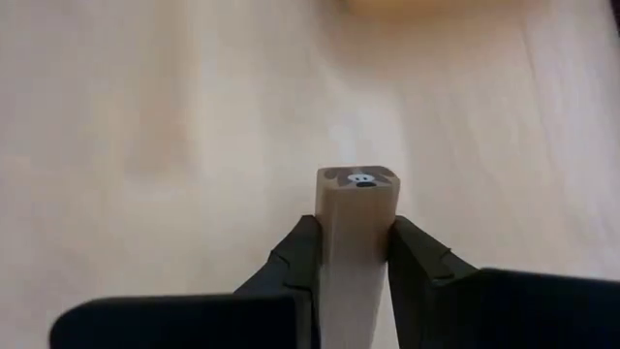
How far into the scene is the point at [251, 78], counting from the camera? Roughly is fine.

The depth is 20 centimetres.

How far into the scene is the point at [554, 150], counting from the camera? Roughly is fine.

The depth is 20 centimetres.

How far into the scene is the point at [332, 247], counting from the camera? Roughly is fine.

The depth is 10 centimetres.

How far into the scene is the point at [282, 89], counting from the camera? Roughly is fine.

The depth is 20 centimetres.

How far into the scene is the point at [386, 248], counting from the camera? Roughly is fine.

The depth is 9 centimetres.

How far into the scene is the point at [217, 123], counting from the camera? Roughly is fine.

The depth is 20 centimetres.

